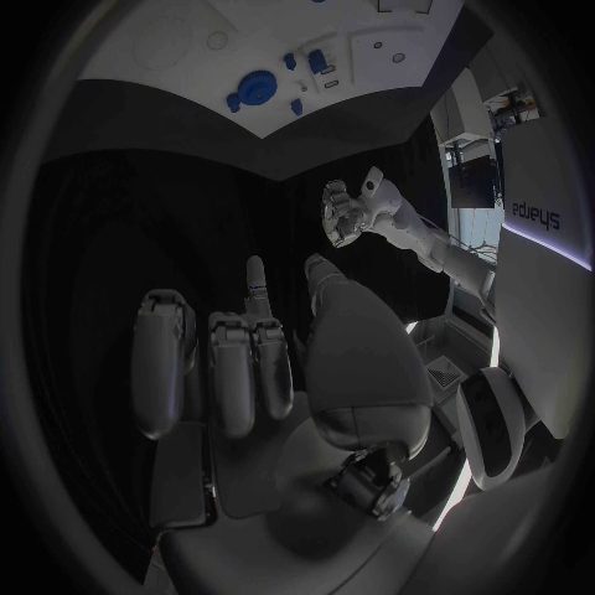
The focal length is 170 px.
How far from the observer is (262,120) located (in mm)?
268

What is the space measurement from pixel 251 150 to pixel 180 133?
21.5 centimetres

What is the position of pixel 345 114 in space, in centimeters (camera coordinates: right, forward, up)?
(12.8, 30.5, 36.3)

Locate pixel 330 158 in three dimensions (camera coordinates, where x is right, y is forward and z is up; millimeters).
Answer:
(154, 596, 469)

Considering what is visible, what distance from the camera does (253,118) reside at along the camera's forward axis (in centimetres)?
25.1

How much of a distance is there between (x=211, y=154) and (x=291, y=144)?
0.766 feet

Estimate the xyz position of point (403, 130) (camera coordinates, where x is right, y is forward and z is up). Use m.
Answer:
(0.376, 0.386, 0.458)

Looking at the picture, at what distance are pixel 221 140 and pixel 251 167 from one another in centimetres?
21.3

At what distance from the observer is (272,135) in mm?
341

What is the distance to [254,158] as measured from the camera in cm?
42.8

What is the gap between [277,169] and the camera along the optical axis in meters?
0.575

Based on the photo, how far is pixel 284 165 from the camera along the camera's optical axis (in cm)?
56.0

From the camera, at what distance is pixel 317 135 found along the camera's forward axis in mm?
396

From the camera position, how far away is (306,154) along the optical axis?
0.512 meters

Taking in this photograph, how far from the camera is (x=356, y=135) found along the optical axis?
425 millimetres
